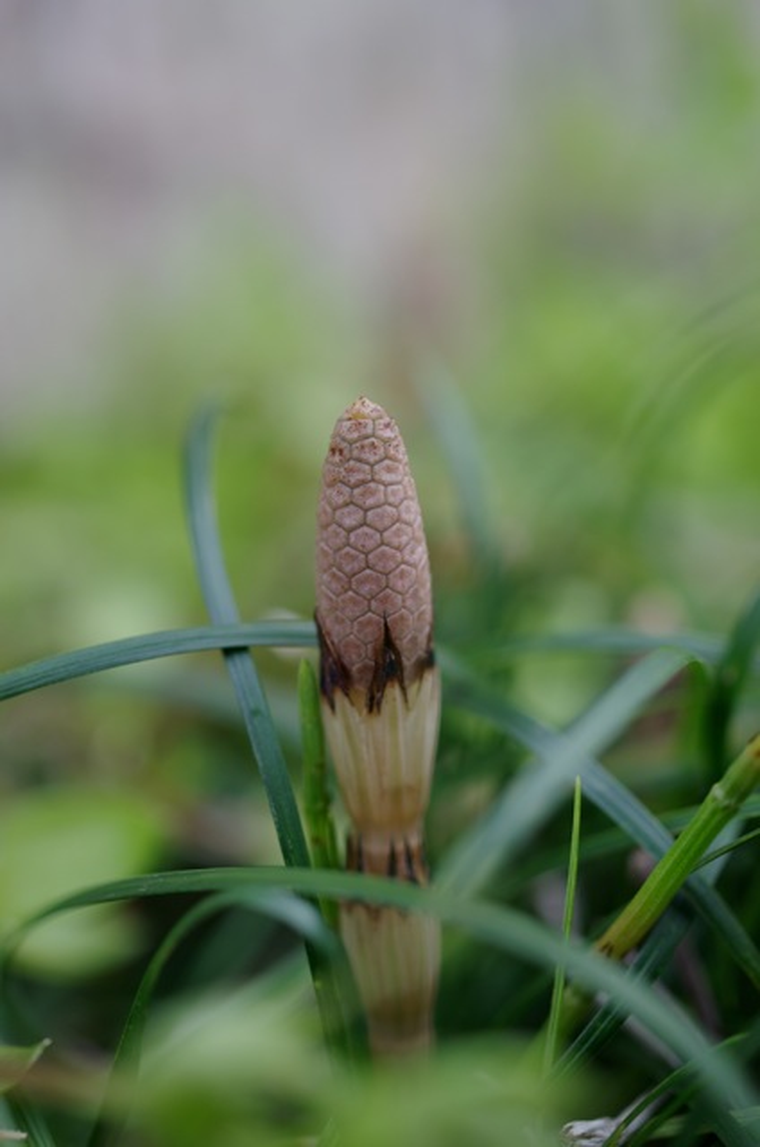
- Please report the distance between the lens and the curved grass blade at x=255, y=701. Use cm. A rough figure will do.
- 22 cm
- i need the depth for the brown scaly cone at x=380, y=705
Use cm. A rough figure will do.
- 21 cm
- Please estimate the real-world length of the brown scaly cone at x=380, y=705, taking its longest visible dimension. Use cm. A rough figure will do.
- 7 cm
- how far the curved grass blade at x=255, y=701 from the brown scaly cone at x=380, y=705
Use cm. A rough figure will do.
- 2 cm
